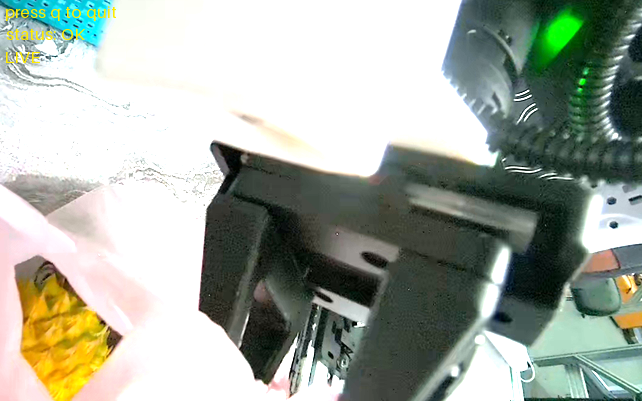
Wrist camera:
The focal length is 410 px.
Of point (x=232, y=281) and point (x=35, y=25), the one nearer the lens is point (x=232, y=281).
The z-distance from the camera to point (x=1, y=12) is 32.7 cm.
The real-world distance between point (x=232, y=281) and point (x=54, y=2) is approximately 35.5 cm.
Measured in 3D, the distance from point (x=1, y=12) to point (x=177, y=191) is 22.6 cm.
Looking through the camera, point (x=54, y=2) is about 32.9 cm away.
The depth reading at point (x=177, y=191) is 41.5 cm.
